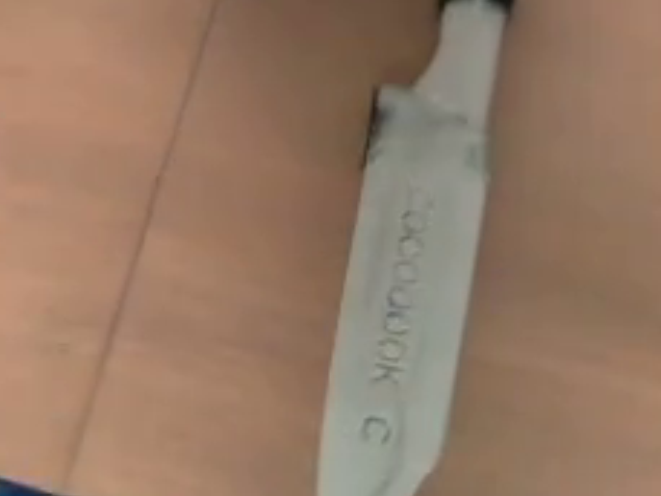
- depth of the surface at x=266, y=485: 332 mm
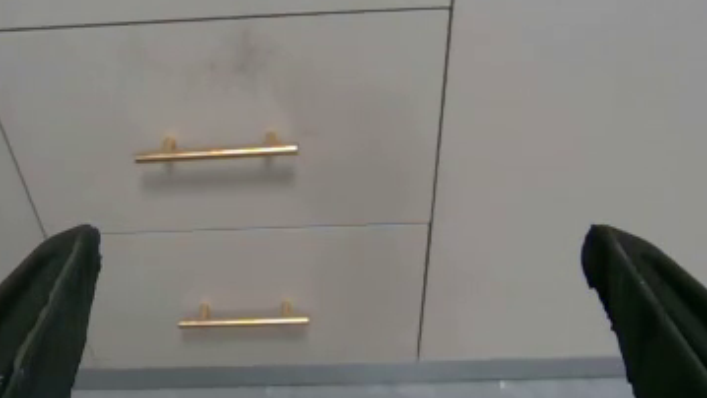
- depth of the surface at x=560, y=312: 838 mm
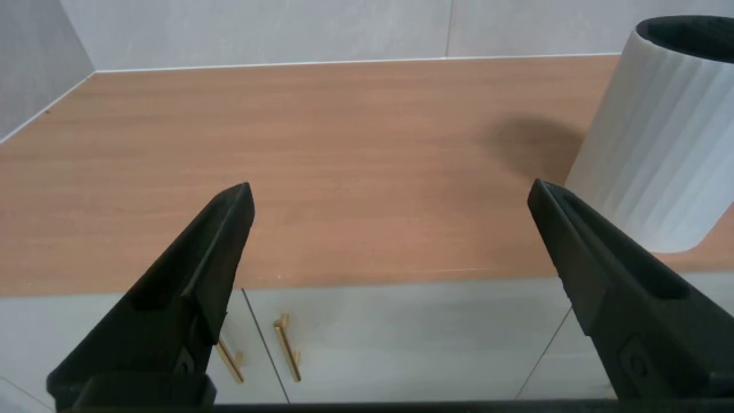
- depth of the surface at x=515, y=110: 652 mm
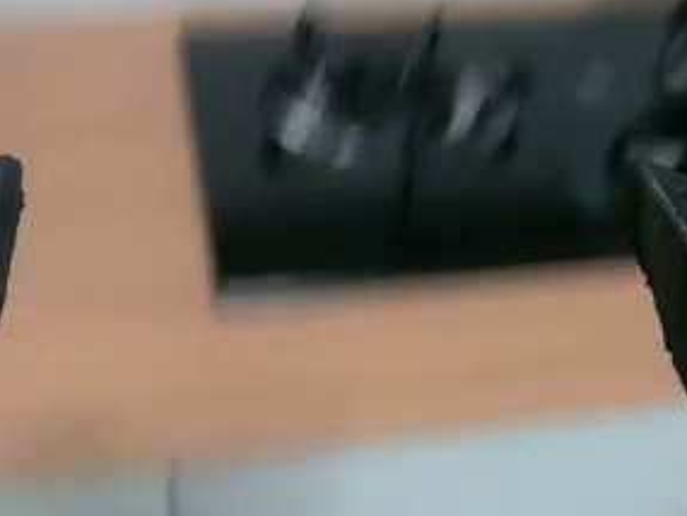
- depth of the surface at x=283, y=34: 662 mm
